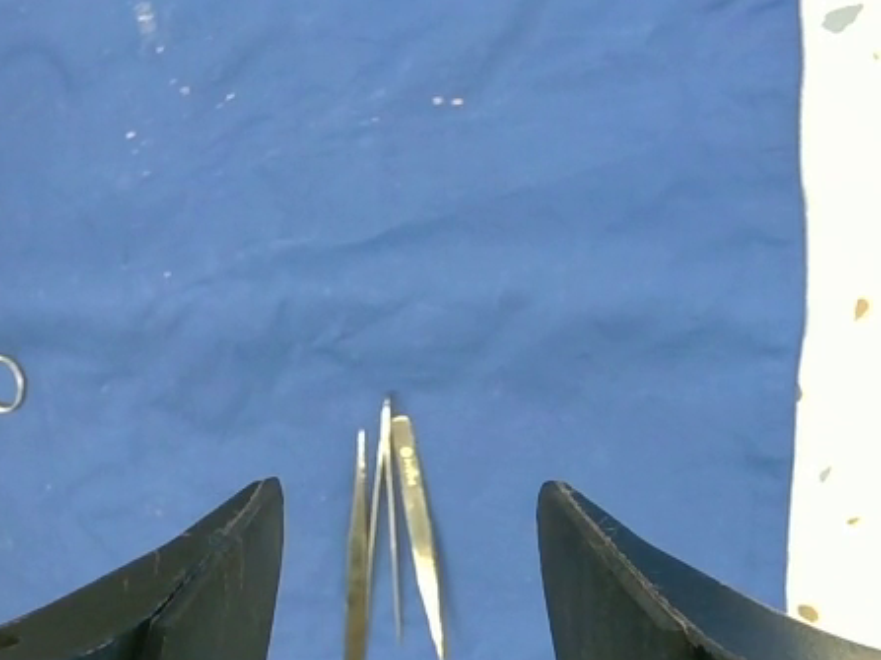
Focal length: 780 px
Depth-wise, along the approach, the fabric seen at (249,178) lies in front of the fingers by 22.6 centimetres.
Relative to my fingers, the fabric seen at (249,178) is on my left.
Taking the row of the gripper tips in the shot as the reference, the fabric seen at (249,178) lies above it.
